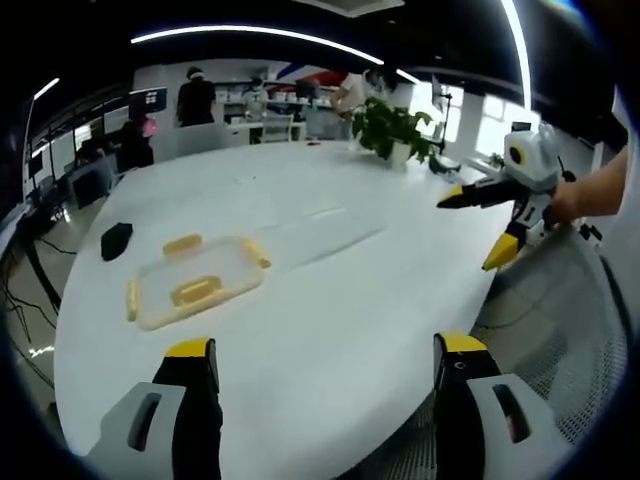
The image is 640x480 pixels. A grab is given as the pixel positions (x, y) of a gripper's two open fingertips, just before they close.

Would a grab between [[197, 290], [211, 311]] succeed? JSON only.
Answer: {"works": true}

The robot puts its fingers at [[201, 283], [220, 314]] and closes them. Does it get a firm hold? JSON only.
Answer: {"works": true}

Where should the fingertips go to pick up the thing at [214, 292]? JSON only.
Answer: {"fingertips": [[166, 316], [230, 282]]}

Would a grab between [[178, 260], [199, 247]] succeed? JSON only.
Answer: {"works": false, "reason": "too_narrow"}

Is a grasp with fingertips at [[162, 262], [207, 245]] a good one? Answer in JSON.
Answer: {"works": true}

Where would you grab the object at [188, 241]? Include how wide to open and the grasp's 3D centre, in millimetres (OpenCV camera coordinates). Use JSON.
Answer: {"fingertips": [[160, 264], [210, 244]], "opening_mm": 84, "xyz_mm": [-198, 19, 253]}

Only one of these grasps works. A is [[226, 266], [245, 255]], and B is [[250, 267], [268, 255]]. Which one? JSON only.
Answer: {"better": "B", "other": "misses"}

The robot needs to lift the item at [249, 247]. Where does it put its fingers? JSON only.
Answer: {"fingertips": [[239, 256], [263, 246]]}

